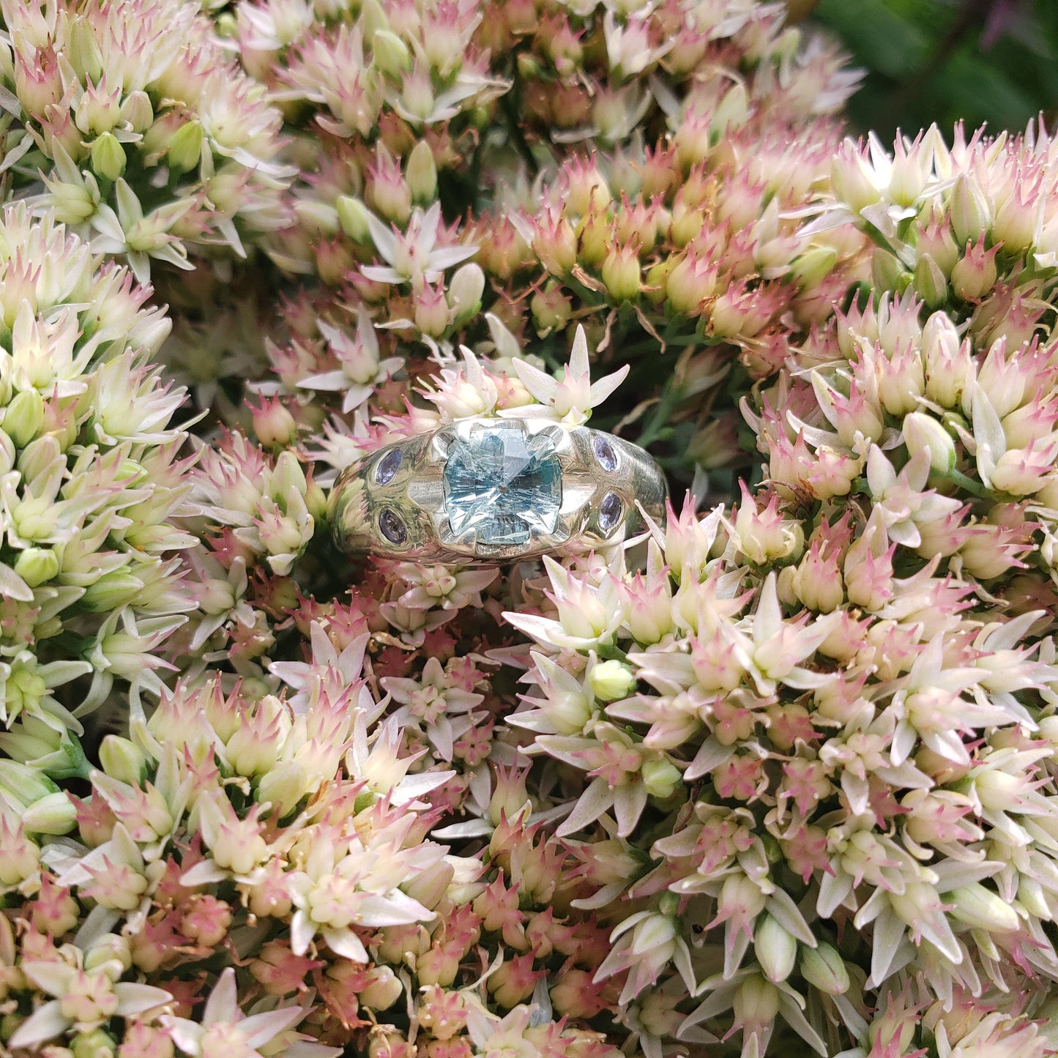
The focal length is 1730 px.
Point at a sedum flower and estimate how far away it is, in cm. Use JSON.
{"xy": [83, 1000], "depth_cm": 10.0}
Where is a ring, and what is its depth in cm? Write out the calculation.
Location: (497, 492)
Edges: (329, 504), (662, 479)
Span in pixels = sqrt((662 - 329)^2 + (504 - 479)^2) = 334 px
Actual span: about 2.2 cm
Distance = focal length * actual span / span in pixels = 1730 * 2.2 / 334 = 11.4 cm
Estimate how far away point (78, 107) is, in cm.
12.6
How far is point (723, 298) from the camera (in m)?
0.127
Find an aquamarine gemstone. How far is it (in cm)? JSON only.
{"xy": [503, 485], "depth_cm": 11.3}
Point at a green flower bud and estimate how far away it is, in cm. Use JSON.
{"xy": [774, 949], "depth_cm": 10.6}
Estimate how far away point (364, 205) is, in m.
0.138
